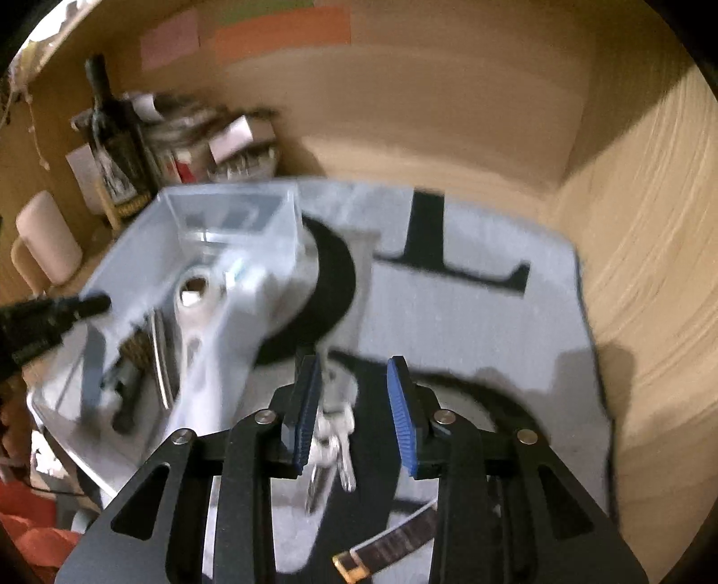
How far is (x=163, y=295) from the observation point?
0.799ft

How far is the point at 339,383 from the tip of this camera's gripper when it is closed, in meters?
0.07

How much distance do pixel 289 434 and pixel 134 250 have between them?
0.841ft

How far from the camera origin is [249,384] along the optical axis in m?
0.19

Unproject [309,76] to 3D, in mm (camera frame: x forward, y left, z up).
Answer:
(282, 57, 299)

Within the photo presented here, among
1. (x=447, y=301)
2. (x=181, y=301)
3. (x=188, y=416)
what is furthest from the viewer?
(x=447, y=301)

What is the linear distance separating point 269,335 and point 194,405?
0.283 ft

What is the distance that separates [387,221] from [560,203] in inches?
10.38

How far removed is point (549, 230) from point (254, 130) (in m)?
0.41

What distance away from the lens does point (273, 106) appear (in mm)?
325

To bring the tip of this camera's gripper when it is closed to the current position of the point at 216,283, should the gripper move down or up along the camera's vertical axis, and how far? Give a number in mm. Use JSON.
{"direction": "up", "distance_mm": 48}

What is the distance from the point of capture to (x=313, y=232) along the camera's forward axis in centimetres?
29.9

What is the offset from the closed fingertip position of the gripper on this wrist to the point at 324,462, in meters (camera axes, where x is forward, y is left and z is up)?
(0.029, 0.019, -0.072)

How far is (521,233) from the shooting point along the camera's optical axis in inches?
11.12

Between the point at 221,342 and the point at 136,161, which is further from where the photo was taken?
the point at 136,161

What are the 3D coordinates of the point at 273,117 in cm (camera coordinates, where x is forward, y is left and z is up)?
(33.9, 11.6, 26.9)

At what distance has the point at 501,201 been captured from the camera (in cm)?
35.5

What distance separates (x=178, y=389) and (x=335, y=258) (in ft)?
0.62

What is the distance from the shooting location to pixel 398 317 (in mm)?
232

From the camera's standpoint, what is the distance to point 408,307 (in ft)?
0.78

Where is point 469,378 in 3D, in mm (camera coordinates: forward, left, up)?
(195, -92, -63)

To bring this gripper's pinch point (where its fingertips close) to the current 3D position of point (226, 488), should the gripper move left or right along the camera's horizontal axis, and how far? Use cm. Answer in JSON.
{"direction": "left", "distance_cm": 3.0}

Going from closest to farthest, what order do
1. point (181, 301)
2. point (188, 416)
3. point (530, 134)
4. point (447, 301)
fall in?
point (188, 416) → point (181, 301) → point (447, 301) → point (530, 134)

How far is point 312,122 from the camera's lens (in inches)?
13.31

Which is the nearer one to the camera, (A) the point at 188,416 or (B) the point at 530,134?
(A) the point at 188,416

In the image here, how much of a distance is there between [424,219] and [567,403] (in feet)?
0.83

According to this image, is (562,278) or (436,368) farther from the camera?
(562,278)
